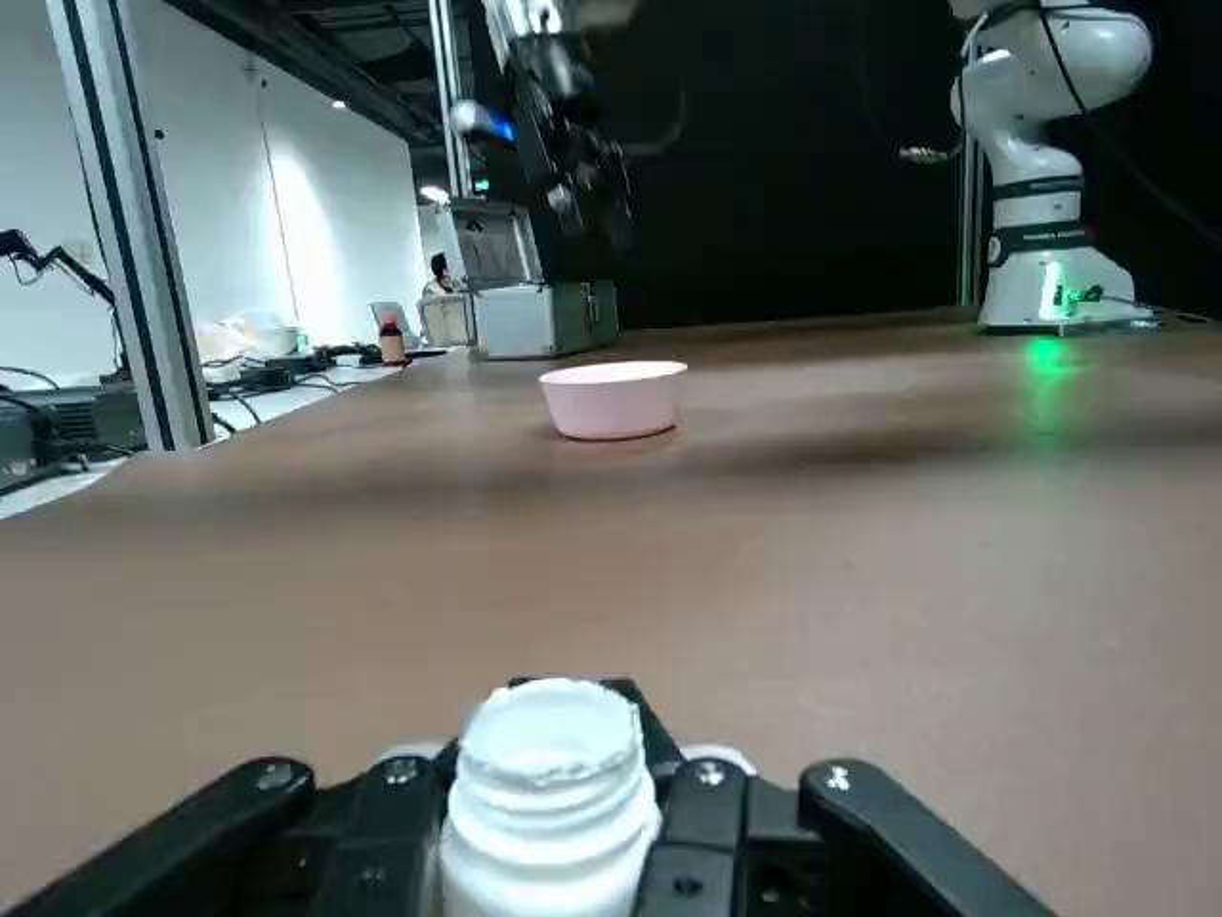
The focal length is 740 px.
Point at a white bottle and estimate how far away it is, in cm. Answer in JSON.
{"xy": [550, 803], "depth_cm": 9.7}
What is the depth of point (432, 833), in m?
0.09
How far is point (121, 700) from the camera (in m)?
0.24
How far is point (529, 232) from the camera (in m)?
1.50
